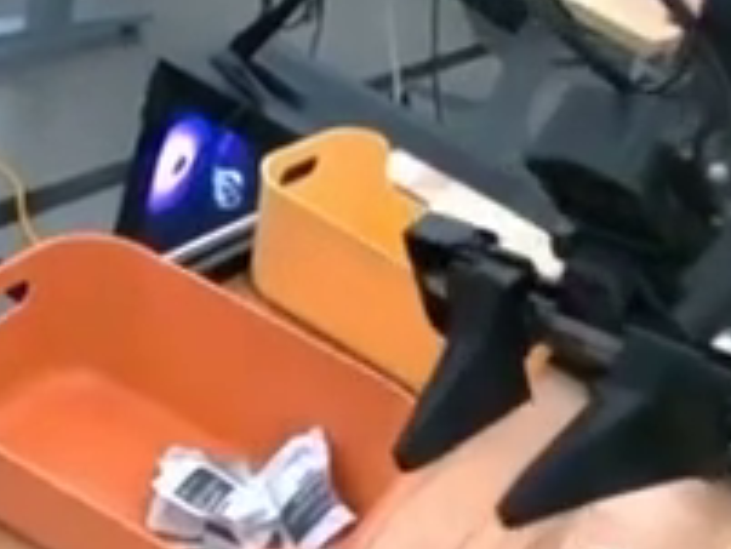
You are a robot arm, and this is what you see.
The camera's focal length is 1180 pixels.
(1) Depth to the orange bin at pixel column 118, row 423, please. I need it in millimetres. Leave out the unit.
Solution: 580
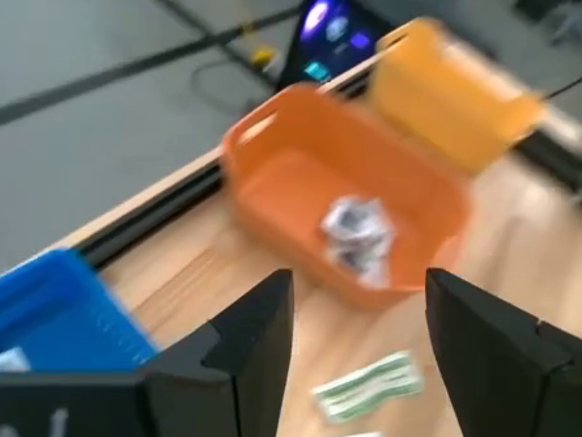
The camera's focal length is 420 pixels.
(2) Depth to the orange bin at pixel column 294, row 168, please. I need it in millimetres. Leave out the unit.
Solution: 436
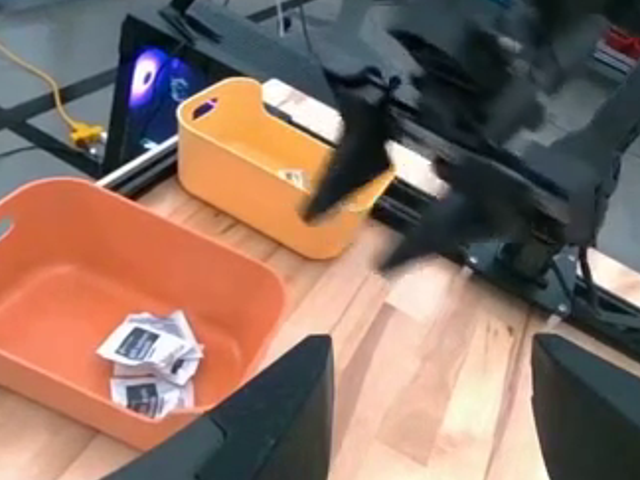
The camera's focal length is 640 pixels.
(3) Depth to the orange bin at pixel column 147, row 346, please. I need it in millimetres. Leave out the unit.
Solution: 464
